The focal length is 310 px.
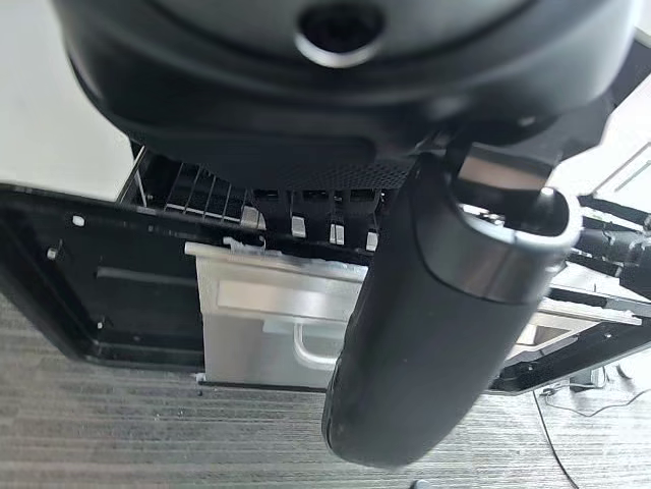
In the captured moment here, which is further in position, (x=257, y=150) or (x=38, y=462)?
(x=38, y=462)

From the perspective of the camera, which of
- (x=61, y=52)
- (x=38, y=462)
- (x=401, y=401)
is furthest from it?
(x=38, y=462)

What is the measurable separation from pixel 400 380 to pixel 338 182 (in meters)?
0.05

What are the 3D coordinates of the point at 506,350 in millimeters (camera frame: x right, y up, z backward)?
(33, -19, -62)

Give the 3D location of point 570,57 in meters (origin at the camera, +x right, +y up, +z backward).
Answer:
(0.032, 0.027, -0.042)

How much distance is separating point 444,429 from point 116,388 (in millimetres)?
690

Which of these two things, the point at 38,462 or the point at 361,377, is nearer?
the point at 361,377

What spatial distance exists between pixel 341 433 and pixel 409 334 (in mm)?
46

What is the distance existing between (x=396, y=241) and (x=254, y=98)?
0.04 meters

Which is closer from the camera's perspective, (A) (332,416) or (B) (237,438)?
(A) (332,416)

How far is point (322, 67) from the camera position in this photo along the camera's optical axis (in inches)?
1.76

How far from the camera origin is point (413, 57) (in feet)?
0.14

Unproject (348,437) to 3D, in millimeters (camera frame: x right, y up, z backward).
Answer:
(2, -52, -87)

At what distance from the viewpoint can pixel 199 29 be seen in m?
0.04

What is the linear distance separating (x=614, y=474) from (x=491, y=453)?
0.41 m

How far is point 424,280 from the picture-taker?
57mm

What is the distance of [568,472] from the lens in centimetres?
78.1

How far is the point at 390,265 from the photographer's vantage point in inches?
2.46

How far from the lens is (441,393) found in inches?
2.62

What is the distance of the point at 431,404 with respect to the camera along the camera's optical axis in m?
0.07

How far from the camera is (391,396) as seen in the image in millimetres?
69

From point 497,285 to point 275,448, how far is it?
2.225 ft

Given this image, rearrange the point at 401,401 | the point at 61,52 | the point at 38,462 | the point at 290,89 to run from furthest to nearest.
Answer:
the point at 38,462 → the point at 61,52 → the point at 401,401 → the point at 290,89
